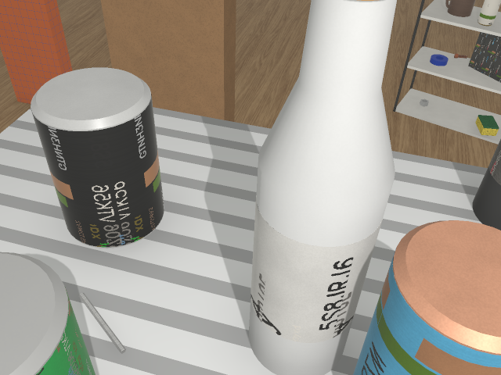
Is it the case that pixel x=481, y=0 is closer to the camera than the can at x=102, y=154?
no
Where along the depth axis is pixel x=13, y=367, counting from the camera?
Depth: 16.7 centimetres.
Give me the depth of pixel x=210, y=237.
Looks like 36.7 centimetres.
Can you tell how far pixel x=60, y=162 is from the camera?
Roughly 30.3 centimetres from the viewpoint.
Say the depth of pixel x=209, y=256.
Roughly 35.2 centimetres from the viewpoint.
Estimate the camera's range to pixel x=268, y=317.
I'd estimate 25.6 centimetres.
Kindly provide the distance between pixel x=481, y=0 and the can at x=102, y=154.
It comes to 343.6 centimetres.
